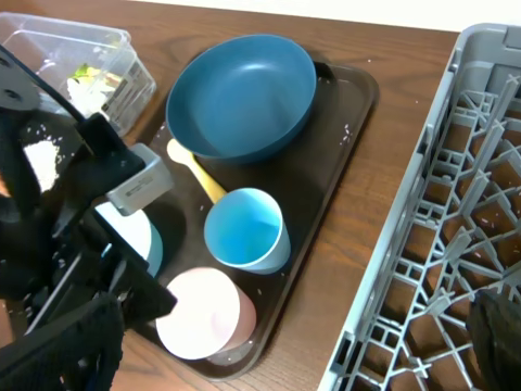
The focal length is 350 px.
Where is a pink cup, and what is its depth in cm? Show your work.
Location: (208, 325)
Opposite edges: (188, 270), (217, 352)
Size in the image = √((217 - 188)² + (352 - 270)²) = 87 px
Actual size ≈ 7.6 cm
Depth = focal length · actual size / size in the image = 350 · 7.6 / 87 = 30.6 cm
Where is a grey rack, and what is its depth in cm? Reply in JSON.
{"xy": [517, 200], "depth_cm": 35.3}
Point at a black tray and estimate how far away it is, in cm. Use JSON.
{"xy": [297, 175], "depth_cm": 43.5}
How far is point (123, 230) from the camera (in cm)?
42.9
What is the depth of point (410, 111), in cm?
43.8
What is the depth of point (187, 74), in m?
0.488
